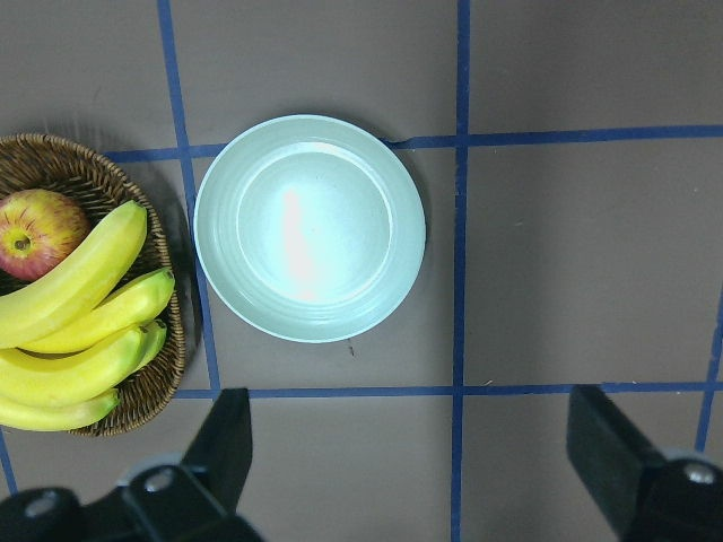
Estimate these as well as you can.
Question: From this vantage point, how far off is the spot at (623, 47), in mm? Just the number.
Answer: 419

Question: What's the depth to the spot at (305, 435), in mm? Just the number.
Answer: 537

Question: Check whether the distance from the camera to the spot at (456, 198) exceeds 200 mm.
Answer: Yes

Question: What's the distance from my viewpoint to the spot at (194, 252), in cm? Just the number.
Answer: 48.3

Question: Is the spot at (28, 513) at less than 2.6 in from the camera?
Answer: No

